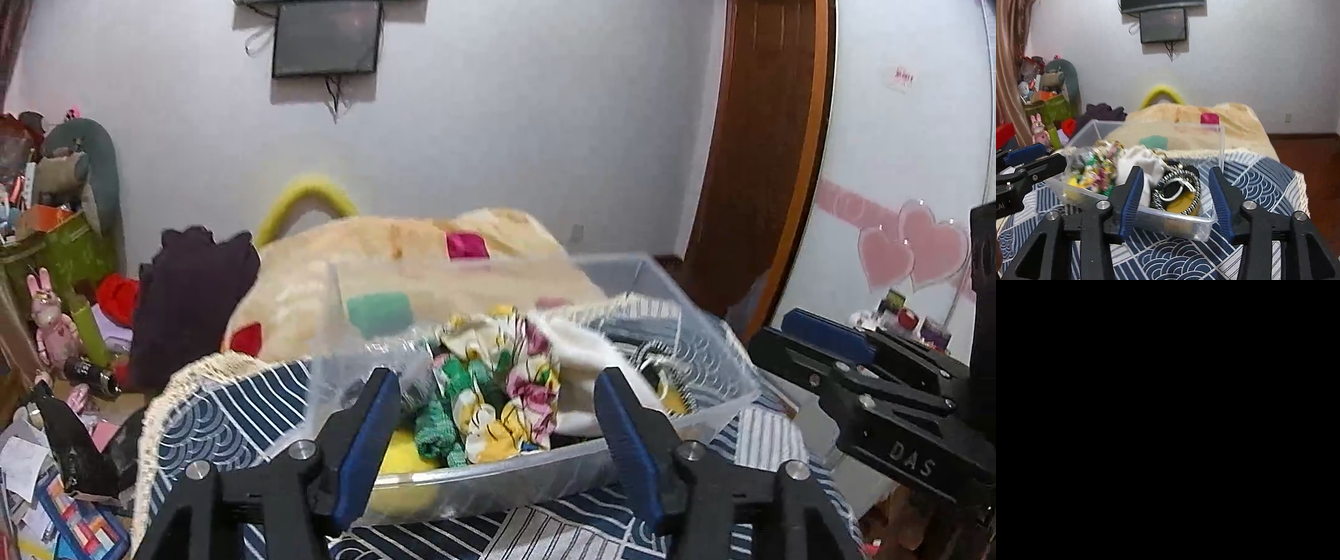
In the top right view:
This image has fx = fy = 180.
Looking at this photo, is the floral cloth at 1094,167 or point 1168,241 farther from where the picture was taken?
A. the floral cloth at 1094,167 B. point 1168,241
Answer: A
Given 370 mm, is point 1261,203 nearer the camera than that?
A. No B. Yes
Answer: B
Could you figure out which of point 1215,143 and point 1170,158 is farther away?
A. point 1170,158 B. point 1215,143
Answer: A
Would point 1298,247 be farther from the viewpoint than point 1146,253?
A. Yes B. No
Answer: B
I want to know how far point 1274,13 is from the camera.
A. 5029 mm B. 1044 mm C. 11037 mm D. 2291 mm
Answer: B
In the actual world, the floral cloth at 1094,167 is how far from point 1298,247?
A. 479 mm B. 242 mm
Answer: B
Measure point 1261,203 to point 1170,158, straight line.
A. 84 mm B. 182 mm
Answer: B
